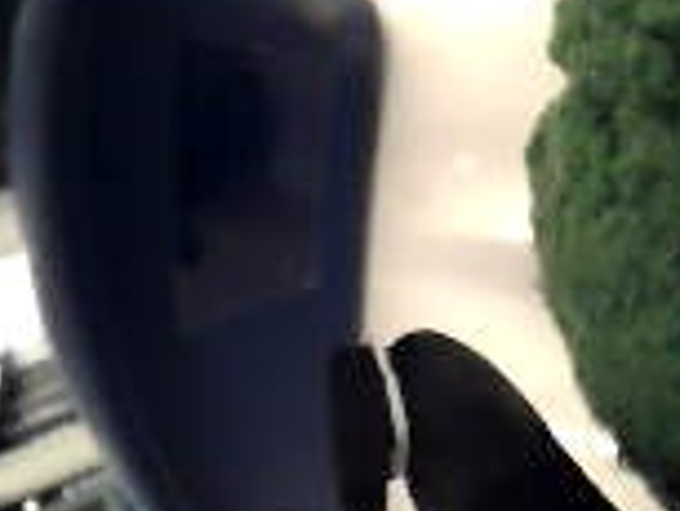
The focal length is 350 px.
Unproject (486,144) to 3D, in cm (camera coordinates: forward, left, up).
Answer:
(10.3, -4.8, 3.6)

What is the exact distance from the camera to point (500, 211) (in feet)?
0.340

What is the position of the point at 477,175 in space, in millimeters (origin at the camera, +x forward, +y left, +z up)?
(107, -46, 27)

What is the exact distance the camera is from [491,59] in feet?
0.312

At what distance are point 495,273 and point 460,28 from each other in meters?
0.086

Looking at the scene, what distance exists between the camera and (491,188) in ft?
0.342

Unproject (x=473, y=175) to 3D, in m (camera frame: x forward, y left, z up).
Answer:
(0.108, -0.044, 0.027)

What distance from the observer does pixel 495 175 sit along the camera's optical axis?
10.3 centimetres

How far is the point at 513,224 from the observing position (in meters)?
0.101

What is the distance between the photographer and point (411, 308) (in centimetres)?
13.5

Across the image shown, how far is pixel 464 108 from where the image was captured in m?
0.106

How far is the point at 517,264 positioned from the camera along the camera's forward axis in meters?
0.103

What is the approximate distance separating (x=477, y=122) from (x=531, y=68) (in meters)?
0.025

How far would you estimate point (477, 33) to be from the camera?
0.096 metres
